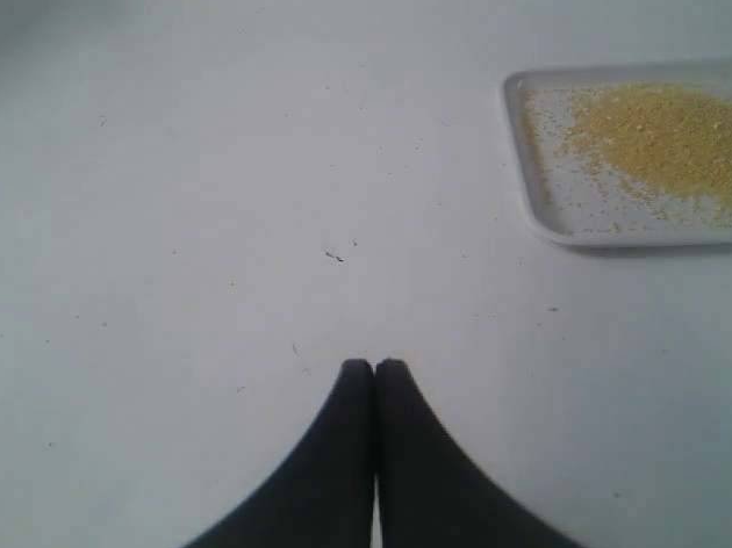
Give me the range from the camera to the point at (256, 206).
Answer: Approximately 398mm.
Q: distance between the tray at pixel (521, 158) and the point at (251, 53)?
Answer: Approximately 285mm.
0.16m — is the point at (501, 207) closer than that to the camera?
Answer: Nope.
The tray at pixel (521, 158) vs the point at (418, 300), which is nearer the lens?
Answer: The point at (418, 300).
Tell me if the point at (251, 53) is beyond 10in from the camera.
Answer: Yep.
